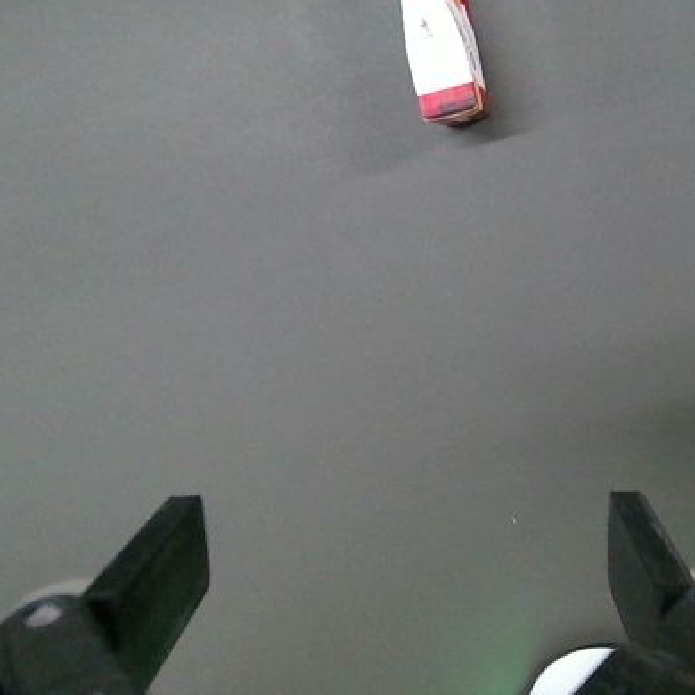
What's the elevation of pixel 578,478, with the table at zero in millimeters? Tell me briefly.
Its height is 0mm.
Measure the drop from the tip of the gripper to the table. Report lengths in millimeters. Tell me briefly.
I'd estimate 450mm.
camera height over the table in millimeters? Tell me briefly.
It's 602mm up.
